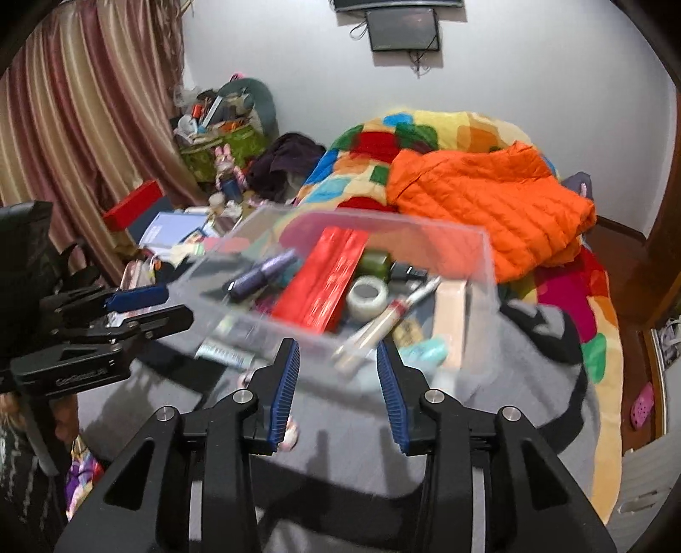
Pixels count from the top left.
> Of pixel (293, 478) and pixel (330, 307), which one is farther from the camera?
It would be pixel (330, 307).
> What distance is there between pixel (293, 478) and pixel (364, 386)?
It's about 9.0 cm.
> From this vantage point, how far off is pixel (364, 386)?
About 18.4 cm from the camera.
